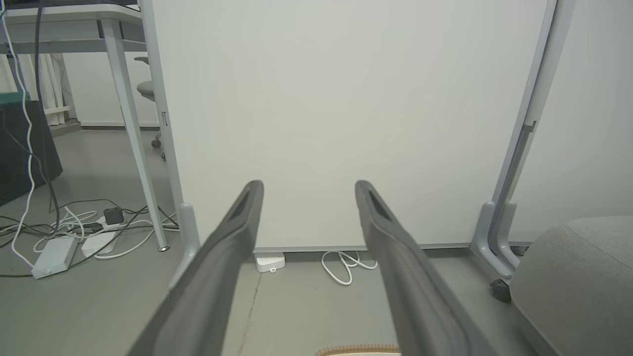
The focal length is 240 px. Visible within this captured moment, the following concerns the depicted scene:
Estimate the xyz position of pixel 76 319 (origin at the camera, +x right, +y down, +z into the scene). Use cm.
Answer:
(-64.8, 40.6, 60.6)

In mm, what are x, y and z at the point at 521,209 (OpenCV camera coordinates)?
(696, 137, 795)

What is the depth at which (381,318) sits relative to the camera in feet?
2.12

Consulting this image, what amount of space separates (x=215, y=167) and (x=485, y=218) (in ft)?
2.86

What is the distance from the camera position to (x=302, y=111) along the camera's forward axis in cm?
63.9

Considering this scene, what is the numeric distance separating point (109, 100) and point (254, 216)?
3.79 metres

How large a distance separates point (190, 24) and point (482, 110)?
78.7 centimetres

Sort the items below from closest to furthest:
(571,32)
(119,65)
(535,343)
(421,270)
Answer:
(421,270)
(535,343)
(571,32)
(119,65)

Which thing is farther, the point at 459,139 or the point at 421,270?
the point at 459,139

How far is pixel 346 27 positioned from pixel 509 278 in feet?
2.81

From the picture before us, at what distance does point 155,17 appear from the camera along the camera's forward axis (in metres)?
0.55

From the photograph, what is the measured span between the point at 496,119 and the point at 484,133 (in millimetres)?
48

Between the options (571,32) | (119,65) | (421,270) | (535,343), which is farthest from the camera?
(119,65)

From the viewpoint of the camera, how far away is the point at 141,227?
3.234 ft

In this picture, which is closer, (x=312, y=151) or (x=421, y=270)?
(x=421, y=270)

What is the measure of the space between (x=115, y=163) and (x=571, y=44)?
8.193 ft

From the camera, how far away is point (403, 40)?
589 millimetres

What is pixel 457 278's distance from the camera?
30.88 inches

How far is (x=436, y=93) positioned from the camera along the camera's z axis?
0.64 meters

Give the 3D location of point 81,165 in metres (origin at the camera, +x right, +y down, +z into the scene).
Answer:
(-1.762, -0.031, 1.741)

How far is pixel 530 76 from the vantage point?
636 millimetres

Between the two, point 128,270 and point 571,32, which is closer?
point 571,32

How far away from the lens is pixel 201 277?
0.06 m
